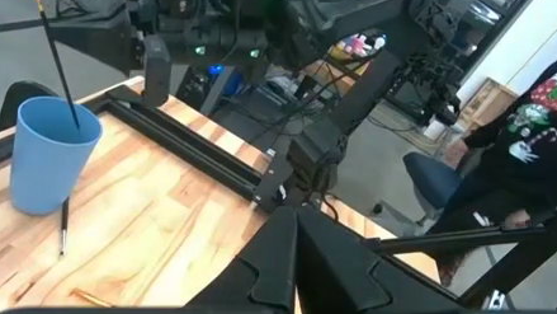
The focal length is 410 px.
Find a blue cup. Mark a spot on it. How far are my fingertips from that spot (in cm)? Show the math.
Where the fingertips would meet: pixel (302, 226), depth ≈ 11.0 cm
Blue cup: pixel (53, 145), depth ≈ 41.2 cm
Forward = object depth - fingertip depth = 41.2 - 11.0 = 30.2 cm
Right of the fingertips ≈ -22.2 cm
Down from the fingertips ≈ -2.8 cm
Straight-line distance = √(forward² + right² + down²) = √(30.2² + (-22.2)² + (-2.8)²) = 37.6 cm
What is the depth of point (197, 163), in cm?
72.4
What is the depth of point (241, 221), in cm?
66.7
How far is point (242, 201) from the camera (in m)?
0.712
